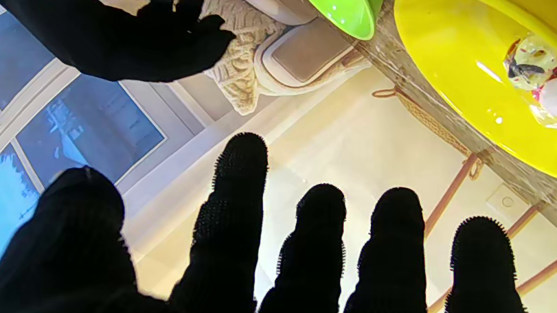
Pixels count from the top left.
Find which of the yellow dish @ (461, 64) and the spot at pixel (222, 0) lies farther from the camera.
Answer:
The spot at pixel (222, 0).
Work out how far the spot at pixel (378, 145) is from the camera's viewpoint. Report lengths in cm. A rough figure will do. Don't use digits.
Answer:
Fifty-eight centimetres.
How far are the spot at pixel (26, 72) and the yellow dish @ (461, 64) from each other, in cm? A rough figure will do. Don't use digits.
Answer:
Seventy-seven centimetres.
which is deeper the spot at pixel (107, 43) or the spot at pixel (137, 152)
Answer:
The spot at pixel (137, 152).
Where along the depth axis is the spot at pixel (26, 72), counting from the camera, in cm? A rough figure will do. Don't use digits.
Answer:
Seventy centimetres.
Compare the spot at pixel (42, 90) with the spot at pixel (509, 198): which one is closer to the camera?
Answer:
The spot at pixel (509, 198).
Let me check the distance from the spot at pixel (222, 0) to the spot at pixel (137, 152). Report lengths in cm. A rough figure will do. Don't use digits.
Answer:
Thirty-two centimetres.
